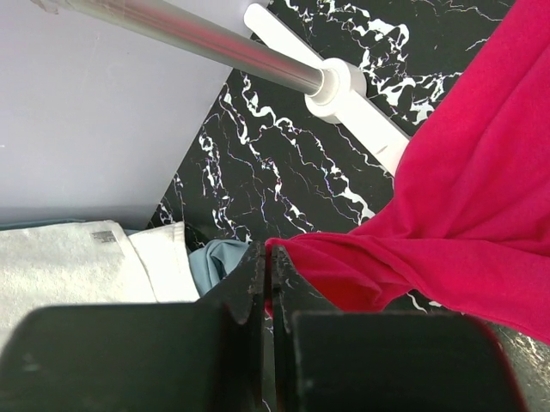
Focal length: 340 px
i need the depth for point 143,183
55.4 centimeters

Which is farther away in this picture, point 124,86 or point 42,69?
Point 124,86

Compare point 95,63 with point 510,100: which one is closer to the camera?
Point 510,100

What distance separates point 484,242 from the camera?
21.5 centimeters

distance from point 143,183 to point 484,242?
49.6 centimeters

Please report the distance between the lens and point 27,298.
40.7 centimeters

